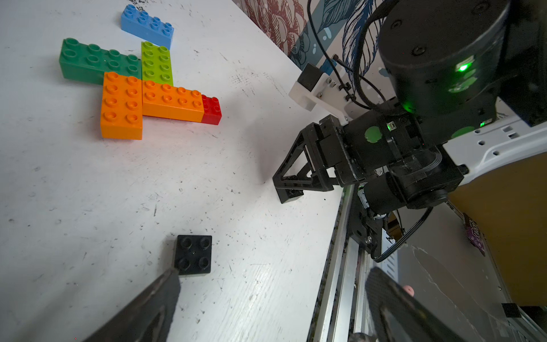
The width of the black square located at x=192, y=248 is 3.1 cm.
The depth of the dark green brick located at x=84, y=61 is 19.1 cm.
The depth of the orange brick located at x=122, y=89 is 19.7 cm.
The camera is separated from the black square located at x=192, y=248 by 17.5 cm.
